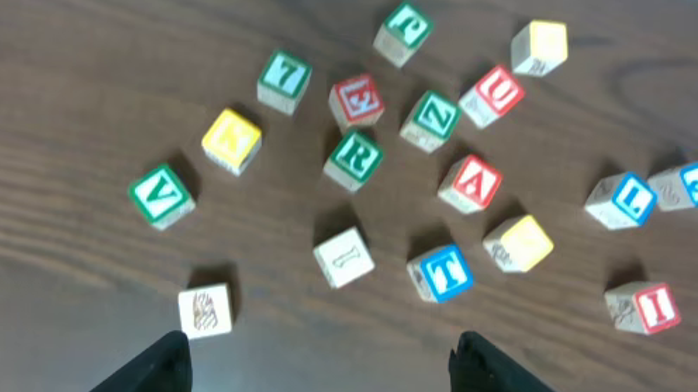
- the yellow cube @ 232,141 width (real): 3.3 cm
